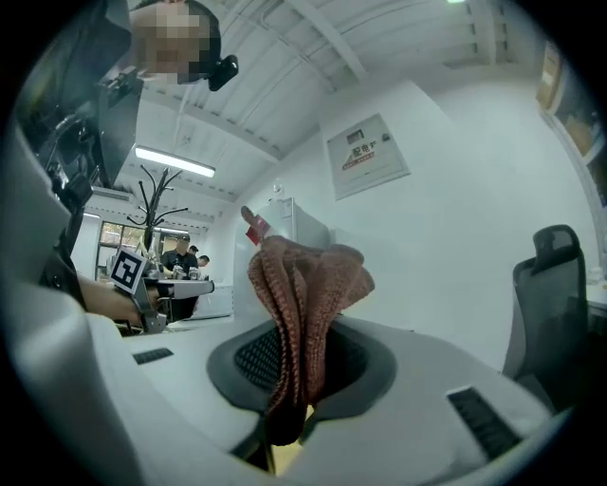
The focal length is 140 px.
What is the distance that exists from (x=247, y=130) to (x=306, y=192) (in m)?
1.218

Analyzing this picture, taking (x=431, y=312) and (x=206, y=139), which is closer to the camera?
(x=431, y=312)

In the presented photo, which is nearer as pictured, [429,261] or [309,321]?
[309,321]

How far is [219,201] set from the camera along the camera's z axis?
2.966 meters

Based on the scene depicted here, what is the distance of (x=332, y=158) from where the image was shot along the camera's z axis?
0.969 meters

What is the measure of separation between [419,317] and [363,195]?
703 millimetres

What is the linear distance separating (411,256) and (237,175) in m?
2.714

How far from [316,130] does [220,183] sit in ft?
6.691

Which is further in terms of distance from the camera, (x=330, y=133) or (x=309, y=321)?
(x=330, y=133)

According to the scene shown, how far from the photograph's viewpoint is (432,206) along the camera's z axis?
53.1cm

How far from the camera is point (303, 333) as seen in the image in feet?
0.263

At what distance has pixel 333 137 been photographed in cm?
99.0

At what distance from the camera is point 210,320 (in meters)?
0.918

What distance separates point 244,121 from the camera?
1.367m

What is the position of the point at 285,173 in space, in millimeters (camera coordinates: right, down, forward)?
(-253, -873, 1734)

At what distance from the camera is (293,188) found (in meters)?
1.545

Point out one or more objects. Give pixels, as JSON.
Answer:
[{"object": "cloth", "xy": [305, 280]}]

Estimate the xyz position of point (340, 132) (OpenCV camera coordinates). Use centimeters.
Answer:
(28.4, -84.8, 94.3)
